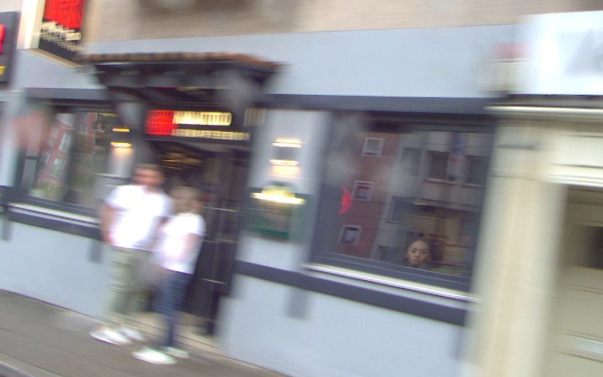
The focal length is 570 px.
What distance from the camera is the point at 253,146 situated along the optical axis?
5891 mm

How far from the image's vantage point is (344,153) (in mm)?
5863

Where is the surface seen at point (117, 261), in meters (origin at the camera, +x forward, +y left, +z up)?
(5.89, 1.95, -0.74)

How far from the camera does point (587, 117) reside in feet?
14.5

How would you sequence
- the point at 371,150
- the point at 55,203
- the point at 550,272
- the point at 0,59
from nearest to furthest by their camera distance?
the point at 550,272
the point at 55,203
the point at 0,59
the point at 371,150

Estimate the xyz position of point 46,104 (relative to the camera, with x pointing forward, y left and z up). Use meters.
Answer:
(8.08, 3.62, 1.13)

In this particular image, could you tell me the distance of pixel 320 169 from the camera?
5.58 m

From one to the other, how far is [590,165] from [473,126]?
3.25 feet

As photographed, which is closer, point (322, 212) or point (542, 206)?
point (542, 206)

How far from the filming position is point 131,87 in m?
6.24

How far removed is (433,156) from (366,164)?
275 cm

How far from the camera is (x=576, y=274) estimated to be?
5.20m

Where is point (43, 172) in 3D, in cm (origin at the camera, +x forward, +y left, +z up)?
(816, 374, 22)

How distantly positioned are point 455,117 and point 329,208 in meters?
1.41

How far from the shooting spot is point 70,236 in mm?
7367

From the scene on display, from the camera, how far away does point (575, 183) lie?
14.7 ft

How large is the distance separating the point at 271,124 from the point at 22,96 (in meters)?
4.38

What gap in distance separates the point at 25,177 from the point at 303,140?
4.61 metres

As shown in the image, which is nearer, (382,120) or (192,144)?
(382,120)

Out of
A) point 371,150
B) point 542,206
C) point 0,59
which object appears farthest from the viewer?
point 371,150

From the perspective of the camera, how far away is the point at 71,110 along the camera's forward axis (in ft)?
28.7

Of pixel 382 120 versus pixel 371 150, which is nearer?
pixel 382 120

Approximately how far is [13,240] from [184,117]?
3380 millimetres
